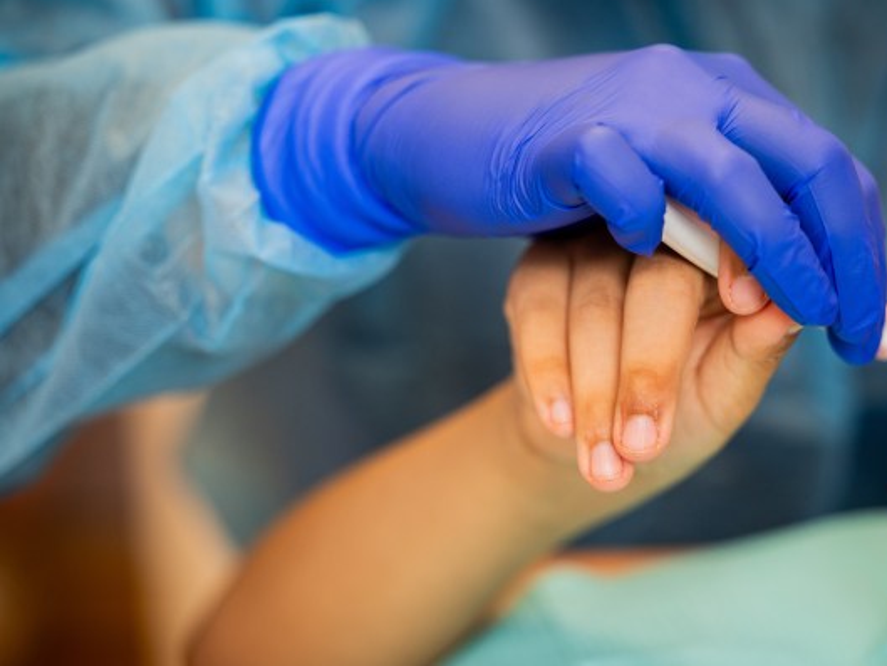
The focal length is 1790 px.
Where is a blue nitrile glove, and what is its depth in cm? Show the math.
Location: (575, 166)
Edge pixels: (259, 116), (877, 212)
Apparent span = sqrt((877 - 259)^2 + (212 - 116)^2) = 625 px
True span ≈ 19.0 cm
Distance from the camera = focal length * true span / apparent span = 1790 * 19.0 / 625 = 54.4 cm
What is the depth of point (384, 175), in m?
0.598
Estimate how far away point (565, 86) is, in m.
0.555
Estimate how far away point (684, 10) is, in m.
0.774
